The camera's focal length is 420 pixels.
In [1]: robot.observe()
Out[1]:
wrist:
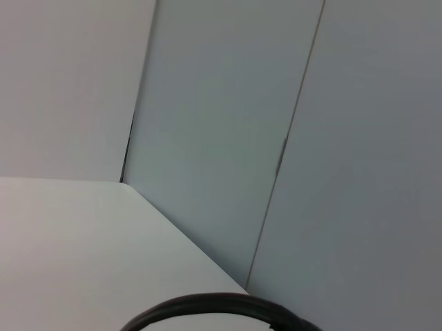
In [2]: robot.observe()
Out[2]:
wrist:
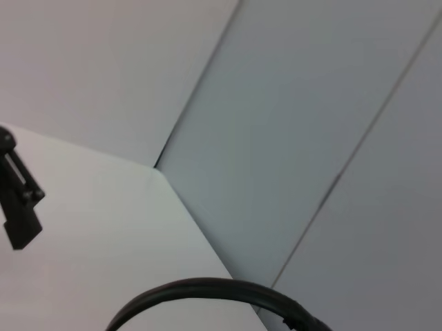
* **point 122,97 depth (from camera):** 73.4 centimeters.
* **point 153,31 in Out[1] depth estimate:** 76.7 centimeters.
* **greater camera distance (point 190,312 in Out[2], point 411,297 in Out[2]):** Point 190,312 in Out[2].
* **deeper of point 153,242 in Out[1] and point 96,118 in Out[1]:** Point 96,118 in Out[1].
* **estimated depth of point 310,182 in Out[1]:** 48.4 centimeters.
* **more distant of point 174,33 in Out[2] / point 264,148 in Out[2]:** Point 174,33 in Out[2].
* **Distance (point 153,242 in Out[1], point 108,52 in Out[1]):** 35.2 centimeters.
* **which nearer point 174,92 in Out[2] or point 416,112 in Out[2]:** Point 416,112 in Out[2].
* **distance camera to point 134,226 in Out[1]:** 65.1 centimeters.
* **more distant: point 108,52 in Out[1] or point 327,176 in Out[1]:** Point 108,52 in Out[1].
